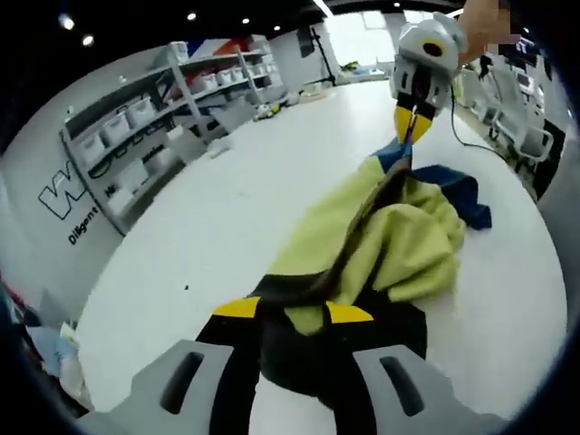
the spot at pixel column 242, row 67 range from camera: 2652 mm
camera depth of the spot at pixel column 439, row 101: 157 mm
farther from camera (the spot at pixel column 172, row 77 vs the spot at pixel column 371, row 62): The spot at pixel column 371, row 62
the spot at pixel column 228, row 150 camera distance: 776 mm
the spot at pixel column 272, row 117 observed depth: 1047 mm
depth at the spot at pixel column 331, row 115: 688 mm
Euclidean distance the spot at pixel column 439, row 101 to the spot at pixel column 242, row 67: 3778 mm
